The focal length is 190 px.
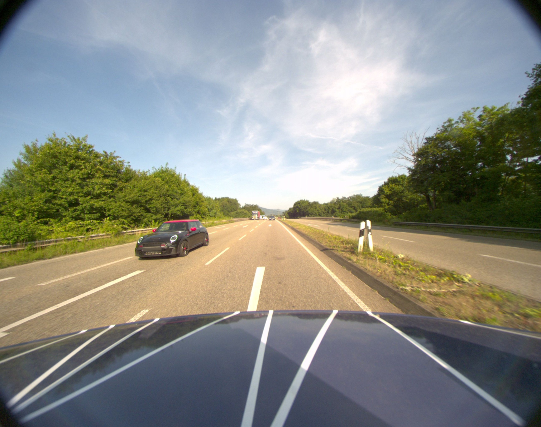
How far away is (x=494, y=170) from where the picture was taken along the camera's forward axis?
1713 centimetres

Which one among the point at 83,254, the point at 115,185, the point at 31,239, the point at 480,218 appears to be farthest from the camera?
the point at 115,185

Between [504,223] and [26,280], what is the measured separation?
88.6 feet

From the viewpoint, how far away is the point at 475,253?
7.48 m

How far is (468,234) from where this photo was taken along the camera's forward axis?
1457 centimetres

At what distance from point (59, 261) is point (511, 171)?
37.2 m

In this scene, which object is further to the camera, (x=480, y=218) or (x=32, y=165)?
(x=480, y=218)

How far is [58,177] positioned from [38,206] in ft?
9.93

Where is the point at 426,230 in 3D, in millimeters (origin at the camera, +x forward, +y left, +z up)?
(18951, -15442, -1438)

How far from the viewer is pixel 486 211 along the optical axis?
17.1 metres

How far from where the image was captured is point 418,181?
22566mm

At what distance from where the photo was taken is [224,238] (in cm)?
1380

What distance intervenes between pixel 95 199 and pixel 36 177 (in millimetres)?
3156

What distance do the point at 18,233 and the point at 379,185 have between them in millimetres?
49744

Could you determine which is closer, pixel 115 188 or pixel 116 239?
pixel 116 239

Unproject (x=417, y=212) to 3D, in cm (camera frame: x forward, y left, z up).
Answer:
(2571, -1969, 47)

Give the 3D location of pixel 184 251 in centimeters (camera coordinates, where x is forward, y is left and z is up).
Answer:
(743, 341, -140)

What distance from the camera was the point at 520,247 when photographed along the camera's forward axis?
9400 mm

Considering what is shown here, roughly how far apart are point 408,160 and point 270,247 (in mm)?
31579

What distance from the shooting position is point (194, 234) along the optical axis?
8.60 metres

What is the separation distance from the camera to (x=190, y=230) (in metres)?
9.11

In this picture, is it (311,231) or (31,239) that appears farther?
(311,231)

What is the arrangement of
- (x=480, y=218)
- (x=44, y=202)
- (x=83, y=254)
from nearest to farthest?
(x=83, y=254), (x=44, y=202), (x=480, y=218)
